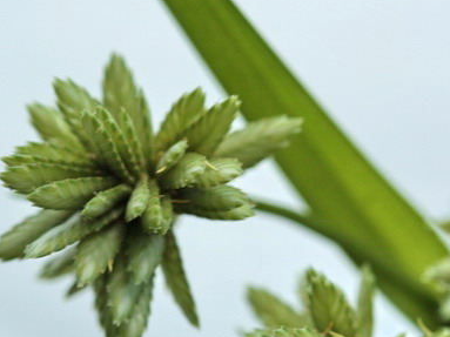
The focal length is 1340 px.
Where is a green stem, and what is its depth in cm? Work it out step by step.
Pixel: (357, 254)
Opposite edges: (254, 200), (437, 303)
Span in the image = sqrt((437 - 254)^2 + (303 - 200)^2) = 210 px
Real span ≈ 1.4 cm
Distance from the camera = focal length * real span / span in the image = 1340 * 1.4 / 210 = 8.9 cm
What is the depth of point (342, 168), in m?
0.095
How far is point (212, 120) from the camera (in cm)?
7.9
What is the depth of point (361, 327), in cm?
8.2
